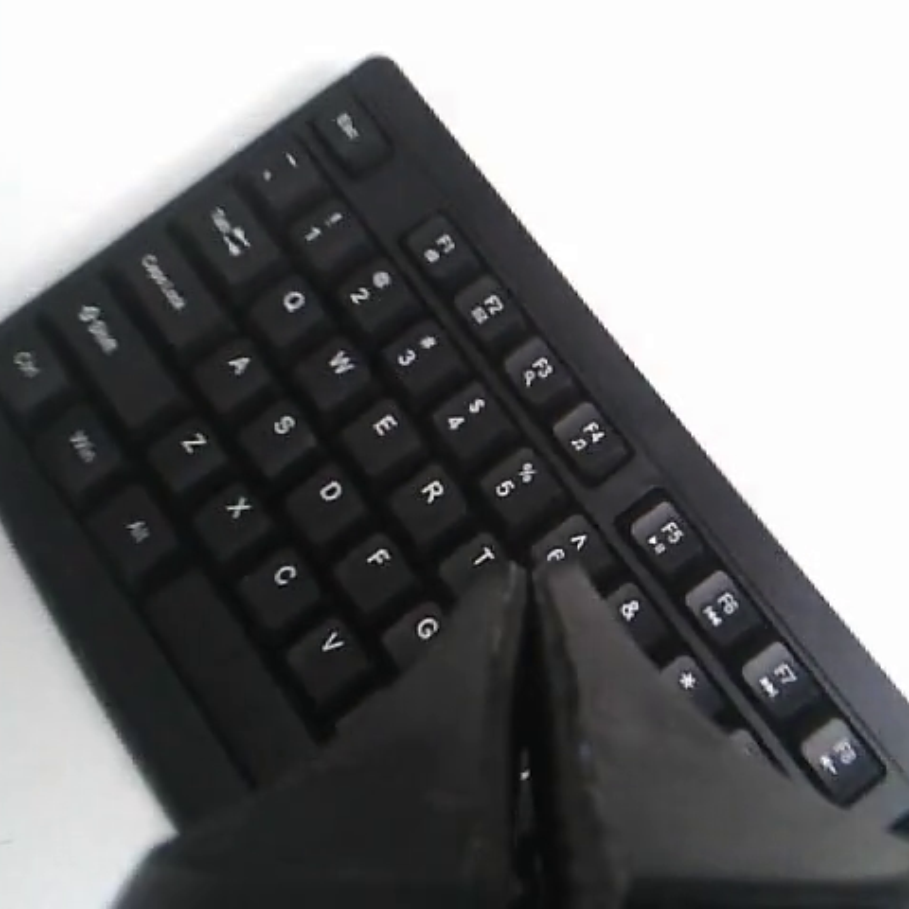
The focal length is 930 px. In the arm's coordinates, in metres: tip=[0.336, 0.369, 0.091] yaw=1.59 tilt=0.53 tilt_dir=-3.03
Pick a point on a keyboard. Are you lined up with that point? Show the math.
Keyboard: at (324, 396)
Where the gripper would land: (536, 630)
Error right in the image ~ -0.050 m
Error up in the image ~ 0.054 m
Image right, in the arm's axes = (cos(yaw), sin(yaw)) = (cos(1.59), sin(1.59)) = (-0.019, 1.000)
Image up, in the arm's axes = (-sin(yaw), cos(yaw)) = (-1.000, -0.019)
Move = error right * image right + error up * image up = -0.050 * (-0.019, 1.000) + 0.054 * (-1.000, -0.019) = (-0.053, -0.051) m
Goal = tip + move = (0.336, 0.369) + (-0.053, -0.051) = (0.283, 0.318) m
Distance to move = sqrt((-0.053)**2 + (-0.051)**2) = 0.074 m
Lined up (within 0.02 m)? 0.074 >= 0.02, so no
